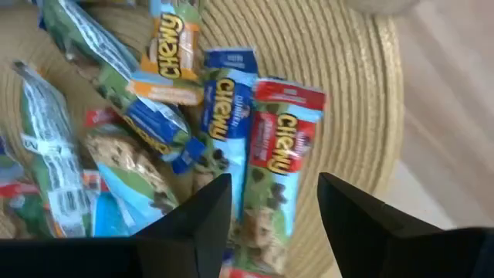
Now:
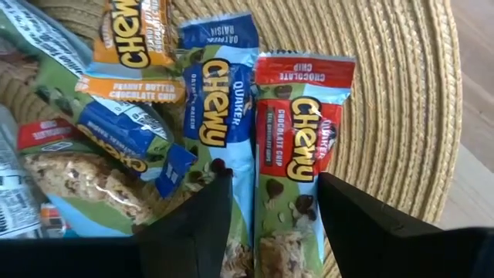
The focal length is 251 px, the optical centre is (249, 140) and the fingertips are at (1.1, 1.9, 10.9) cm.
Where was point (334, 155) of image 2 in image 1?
[308, 158]
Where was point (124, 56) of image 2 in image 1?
[163, 69]
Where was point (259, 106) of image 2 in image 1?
[255, 116]
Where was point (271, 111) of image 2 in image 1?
[262, 121]
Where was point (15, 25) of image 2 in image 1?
[83, 36]
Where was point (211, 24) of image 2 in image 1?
[228, 52]
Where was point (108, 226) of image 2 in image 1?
[137, 191]
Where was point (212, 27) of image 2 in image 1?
[228, 54]
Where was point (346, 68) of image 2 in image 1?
[320, 97]
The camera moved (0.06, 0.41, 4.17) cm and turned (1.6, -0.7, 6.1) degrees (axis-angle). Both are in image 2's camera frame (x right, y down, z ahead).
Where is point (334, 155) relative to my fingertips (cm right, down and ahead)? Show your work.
Match in image 1: (308, 158)
Lens distortion: small
With the camera's turn undone = (308, 158) rotated by (-1.6, 0.7, -6.1) degrees = (313, 159)
Parallax in x = 313 - 334 = -21 px
Pixels from centre = 313 - 249 = 64 px
Depth = (focal length * move right - pixels from centre * move ahead) / parallax = (251 * 0.06 - 64 * 4.17) / (-21) = (15.06 - 266.88) / (-21) = -251.82 / (-21) = 12.0 cm
Right of the camera = (x - centre x) * depth / focal length = (334 - 249) * 12.0 / 251 = 4.1 cm
Down from the camera = (y - centre y) * depth / focal length = (155 - 140) * 12.0 / 251 = 0.7 cm
From the fingertips = (right, down, depth) - fingertips = (4.1, 0.7, 12.0) - (1.1, 1.9, 10.9) = (3.0, -1.2, 1.1) cm
Between the fingers? maybe
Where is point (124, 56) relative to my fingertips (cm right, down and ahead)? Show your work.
Match in image 1: (163, 69)
Lens distortion: small
With the camera's turn undone = (163, 69) rotated by (-1.6, 0.7, -6.1) degrees = (160, 86)
Parallax in x = 160 - 124 = 36 px
Pixels from centre = 160 - 249 = -89 px
Depth = (focal length * move right - pixels from centre * move ahead) / parallax = (251 * 0.06 - (-89) * 4.17) / 36 = (15.06 - (-371.13)) / 36 = 386.19 / 36 = 10.7 cm
Right of the camera = (x - centre x) * depth / focal length = (124 - 249) * 10.7 / 251 = -5.3 cm
Down from the camera = (y - centre y) * depth / focal length = (56 - 140) * 10.7 / 251 = -3.6 cm
From the fingertips = (right, down, depth) - fingertips = (-5.3, -3.6, 10.7) - (1.1, 1.9, 10.9) = (-6.4, -5.5, -0.2) cm
Between the fingers? no
